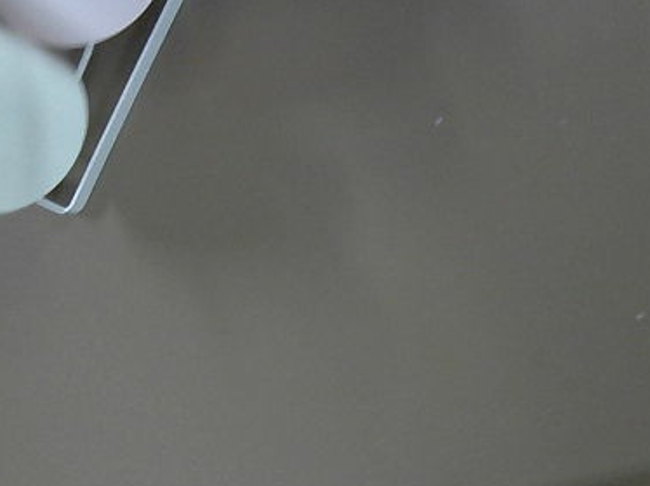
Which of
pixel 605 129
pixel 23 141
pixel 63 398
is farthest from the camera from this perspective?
pixel 63 398

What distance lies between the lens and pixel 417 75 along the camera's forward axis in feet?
1.299

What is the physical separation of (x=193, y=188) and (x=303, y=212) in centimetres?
5.7

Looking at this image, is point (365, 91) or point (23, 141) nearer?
point (23, 141)

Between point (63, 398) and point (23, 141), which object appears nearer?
point (23, 141)

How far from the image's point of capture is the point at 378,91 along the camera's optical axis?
39.8 centimetres

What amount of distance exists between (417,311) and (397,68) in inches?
4.74

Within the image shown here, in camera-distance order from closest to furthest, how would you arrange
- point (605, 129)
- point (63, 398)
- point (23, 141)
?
point (23, 141), point (605, 129), point (63, 398)

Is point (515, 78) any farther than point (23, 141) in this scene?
Yes

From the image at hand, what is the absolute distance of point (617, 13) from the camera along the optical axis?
386 mm

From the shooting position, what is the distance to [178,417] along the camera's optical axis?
0.409m

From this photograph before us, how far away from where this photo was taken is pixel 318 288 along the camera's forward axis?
0.402 meters

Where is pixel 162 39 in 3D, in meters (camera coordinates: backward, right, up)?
(-0.409, -0.082, 0.103)

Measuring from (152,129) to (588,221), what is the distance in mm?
221

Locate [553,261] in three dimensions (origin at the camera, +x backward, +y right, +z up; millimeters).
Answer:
(-390, 111, -9)

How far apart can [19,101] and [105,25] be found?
0.048 meters

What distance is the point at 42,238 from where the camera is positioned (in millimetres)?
417

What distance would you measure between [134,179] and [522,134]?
195mm

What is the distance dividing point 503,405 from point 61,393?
0.726ft

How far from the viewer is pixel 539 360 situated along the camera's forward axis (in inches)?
15.38

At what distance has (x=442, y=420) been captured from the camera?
1.298 ft

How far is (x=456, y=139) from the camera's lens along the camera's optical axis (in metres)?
0.394

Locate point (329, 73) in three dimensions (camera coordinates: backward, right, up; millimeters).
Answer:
(-401, 2, 84)
